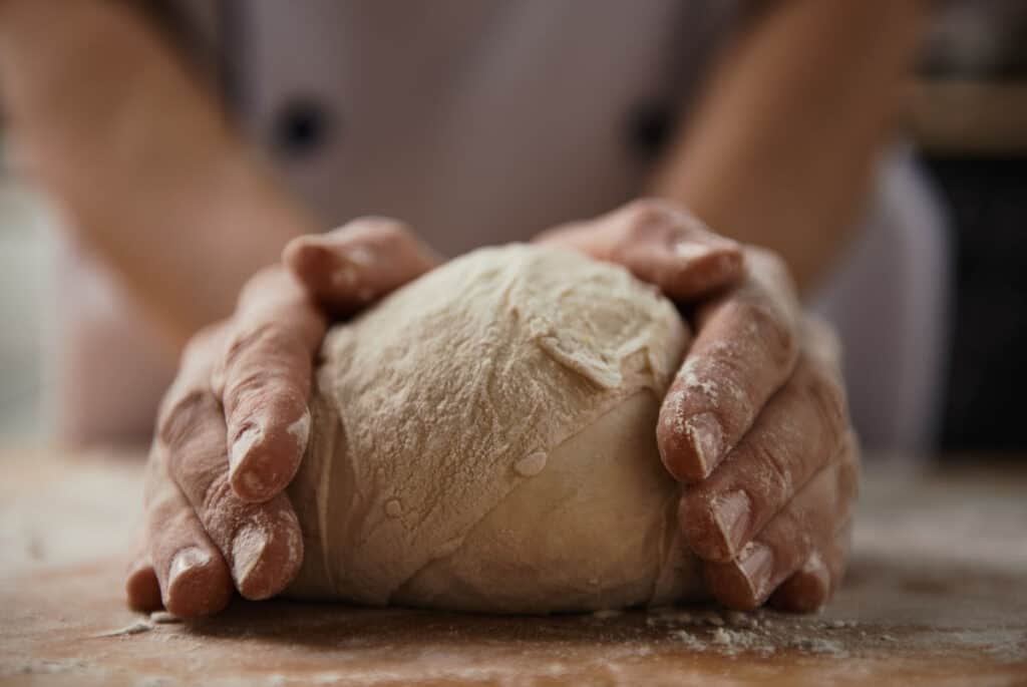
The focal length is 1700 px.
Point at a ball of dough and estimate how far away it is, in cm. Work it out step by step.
Pixel: (497, 441)
Endpoints: (288, 593), (685, 340)
Size in pixels = sqrt((685 - 288)^2 + (593 - 340)^2) = 471 px
True size: about 19.0 cm
Distance = focal length * true size / size in pixels = 1700 * 19.0 / 471 = 68.6 cm
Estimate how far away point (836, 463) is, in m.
0.719
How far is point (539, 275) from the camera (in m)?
0.732
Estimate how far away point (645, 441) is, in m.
0.685
